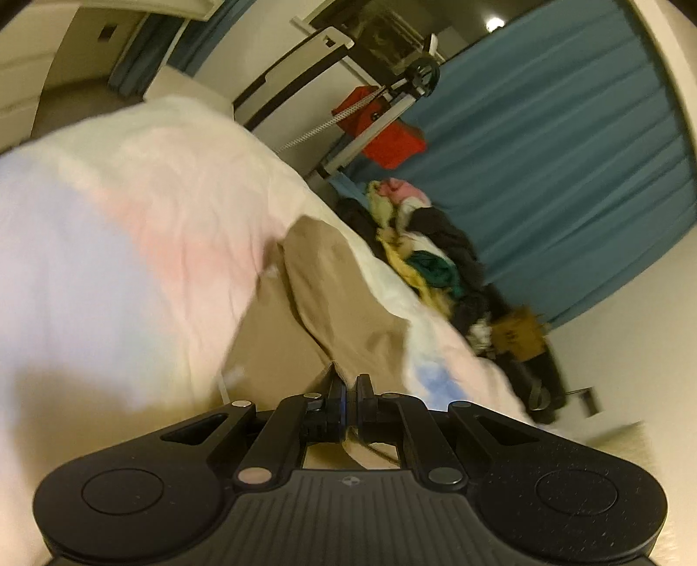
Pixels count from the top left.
- the tan garment depth (from camera): 1.3 ft
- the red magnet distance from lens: not in this picture
- depth reading for pixel (551, 78): 3.4 ft
